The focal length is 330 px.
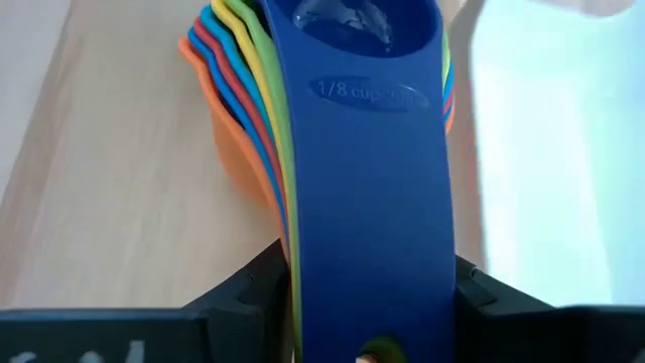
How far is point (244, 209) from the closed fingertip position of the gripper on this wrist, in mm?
77

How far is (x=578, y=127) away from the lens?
8.80 inches

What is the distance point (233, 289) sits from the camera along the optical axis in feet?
0.21

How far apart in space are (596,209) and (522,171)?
0.06 meters

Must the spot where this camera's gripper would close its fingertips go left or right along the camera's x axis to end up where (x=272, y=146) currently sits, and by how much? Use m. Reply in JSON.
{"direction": "left", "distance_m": 0.022}

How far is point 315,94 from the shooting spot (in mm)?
67

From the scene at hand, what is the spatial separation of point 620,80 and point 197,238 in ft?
0.90

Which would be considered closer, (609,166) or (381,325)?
(381,325)

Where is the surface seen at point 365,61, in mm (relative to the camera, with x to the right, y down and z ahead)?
(10, -26, 70)

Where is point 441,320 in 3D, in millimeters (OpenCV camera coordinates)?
(25, 28, 66)

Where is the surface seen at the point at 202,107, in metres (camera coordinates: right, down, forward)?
(-0.065, -0.041, 0.177)

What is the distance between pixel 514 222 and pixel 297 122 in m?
0.18

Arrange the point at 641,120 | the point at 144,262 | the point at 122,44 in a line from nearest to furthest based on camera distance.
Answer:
the point at 144,262 → the point at 122,44 → the point at 641,120

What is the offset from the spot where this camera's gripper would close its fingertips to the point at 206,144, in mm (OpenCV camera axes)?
(-71, -39, 63)

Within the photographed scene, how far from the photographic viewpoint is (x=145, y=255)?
0.503ft

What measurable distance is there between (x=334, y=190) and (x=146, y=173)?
133mm

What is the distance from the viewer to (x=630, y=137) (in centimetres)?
20.4

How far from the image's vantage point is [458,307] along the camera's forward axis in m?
0.07

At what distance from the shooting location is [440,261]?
67mm

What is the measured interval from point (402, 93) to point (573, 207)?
0.670ft

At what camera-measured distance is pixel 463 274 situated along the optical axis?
0.07m

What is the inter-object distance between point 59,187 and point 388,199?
0.16 m

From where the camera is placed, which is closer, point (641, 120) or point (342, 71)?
point (342, 71)

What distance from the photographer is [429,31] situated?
7.4 centimetres

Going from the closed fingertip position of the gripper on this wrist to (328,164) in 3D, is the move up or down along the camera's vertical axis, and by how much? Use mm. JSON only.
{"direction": "up", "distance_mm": 22}

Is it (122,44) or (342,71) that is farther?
(122,44)

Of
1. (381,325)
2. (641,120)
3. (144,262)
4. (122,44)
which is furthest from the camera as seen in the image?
(641,120)
